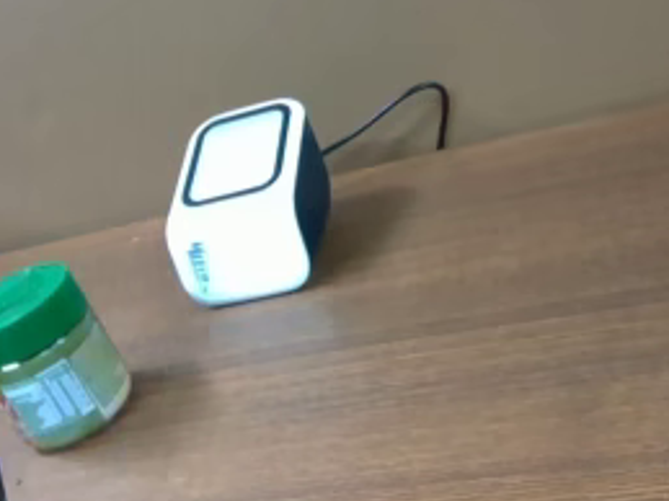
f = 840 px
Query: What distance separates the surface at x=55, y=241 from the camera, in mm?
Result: 767
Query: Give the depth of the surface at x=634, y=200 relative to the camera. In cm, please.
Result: 48.0
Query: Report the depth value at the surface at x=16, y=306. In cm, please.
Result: 45.6
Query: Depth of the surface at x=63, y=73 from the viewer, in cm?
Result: 68.6
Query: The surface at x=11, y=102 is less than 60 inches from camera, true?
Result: yep
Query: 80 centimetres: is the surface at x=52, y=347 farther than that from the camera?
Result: nope
